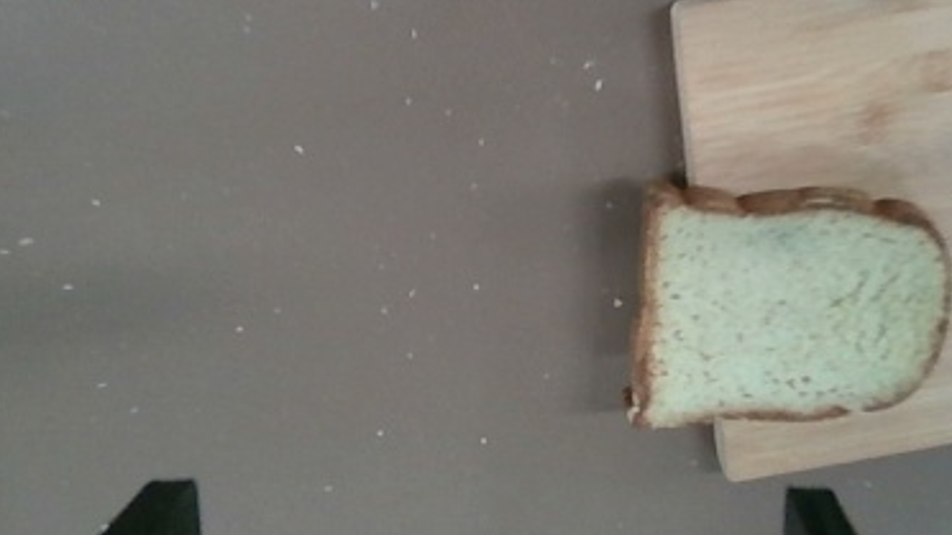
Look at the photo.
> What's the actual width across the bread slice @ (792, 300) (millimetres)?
Edge to edge, the bread slice @ (792, 300) spans 140 mm.
